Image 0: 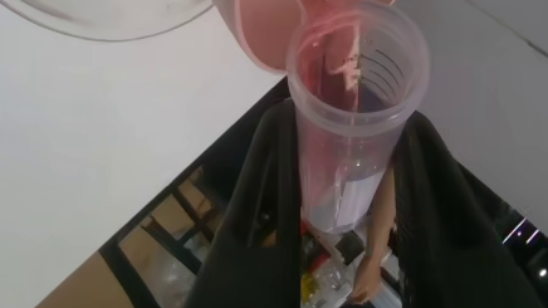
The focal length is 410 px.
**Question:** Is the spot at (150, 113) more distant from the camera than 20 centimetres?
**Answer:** Yes

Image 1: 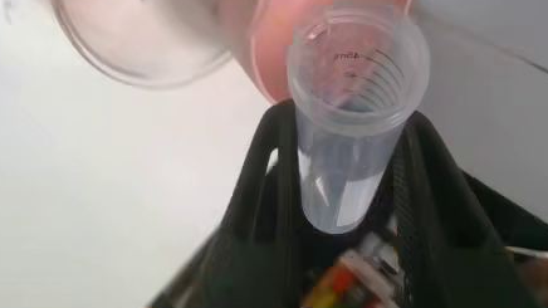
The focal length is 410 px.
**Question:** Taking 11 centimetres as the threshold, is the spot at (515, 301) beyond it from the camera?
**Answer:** No

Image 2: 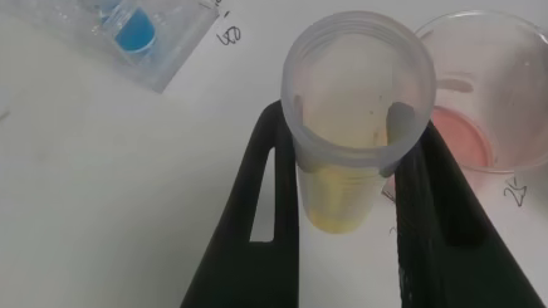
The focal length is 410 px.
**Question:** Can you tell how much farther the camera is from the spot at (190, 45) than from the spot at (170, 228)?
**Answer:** 4.4 centimetres

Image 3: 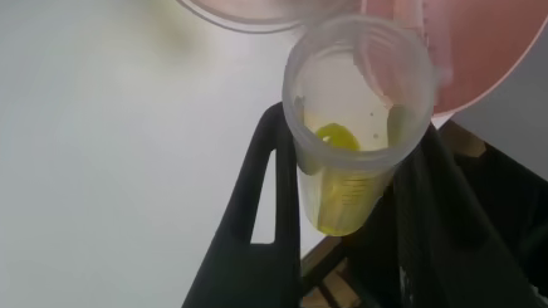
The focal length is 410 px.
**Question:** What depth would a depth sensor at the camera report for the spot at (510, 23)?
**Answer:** 24.8 centimetres

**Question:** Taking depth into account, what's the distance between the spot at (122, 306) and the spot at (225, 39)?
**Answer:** 21.2 centimetres

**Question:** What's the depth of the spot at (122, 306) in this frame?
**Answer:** 31.5 centimetres

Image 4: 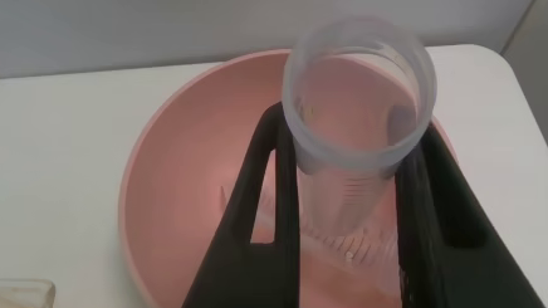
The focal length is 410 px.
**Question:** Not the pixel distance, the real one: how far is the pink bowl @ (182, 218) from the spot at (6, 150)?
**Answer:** 15.3 centimetres

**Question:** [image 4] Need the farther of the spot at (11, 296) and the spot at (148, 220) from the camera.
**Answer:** The spot at (11, 296)

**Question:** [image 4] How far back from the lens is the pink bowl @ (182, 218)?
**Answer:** 21.4 centimetres

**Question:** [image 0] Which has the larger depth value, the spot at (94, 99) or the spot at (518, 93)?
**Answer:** The spot at (518, 93)

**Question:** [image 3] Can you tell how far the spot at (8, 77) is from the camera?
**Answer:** 20.0 centimetres

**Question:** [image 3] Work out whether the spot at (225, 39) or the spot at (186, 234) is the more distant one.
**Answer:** The spot at (186, 234)

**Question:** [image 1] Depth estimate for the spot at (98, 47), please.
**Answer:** 24.0 centimetres

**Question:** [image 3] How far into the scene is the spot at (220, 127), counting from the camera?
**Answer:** 26.7 centimetres

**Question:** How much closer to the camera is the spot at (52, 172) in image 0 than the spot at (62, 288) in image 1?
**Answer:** 4.9 centimetres

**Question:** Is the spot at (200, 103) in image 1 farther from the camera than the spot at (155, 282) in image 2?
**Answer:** Yes

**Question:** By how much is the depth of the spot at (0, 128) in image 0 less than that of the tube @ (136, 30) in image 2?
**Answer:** 5.0 centimetres

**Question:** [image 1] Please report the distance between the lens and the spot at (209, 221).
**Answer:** 41.2 centimetres

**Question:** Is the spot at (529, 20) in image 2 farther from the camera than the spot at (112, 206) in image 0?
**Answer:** No

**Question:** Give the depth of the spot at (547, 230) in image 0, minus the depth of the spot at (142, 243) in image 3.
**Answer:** 25.1 centimetres

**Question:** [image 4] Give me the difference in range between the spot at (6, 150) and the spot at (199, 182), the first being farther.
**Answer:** 5.8 centimetres

